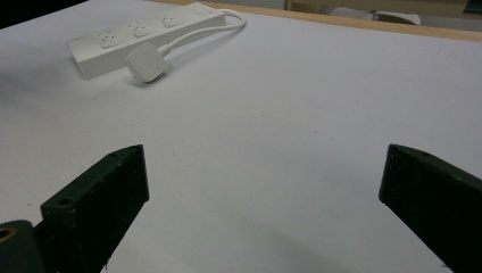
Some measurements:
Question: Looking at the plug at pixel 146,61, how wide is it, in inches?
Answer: about 1.5 inches

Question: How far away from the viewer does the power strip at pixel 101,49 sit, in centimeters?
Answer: about 30.5 centimeters

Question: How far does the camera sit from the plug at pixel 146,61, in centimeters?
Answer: about 27.1 centimeters

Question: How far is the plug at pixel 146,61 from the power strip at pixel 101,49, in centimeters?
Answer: about 8.1 centimeters

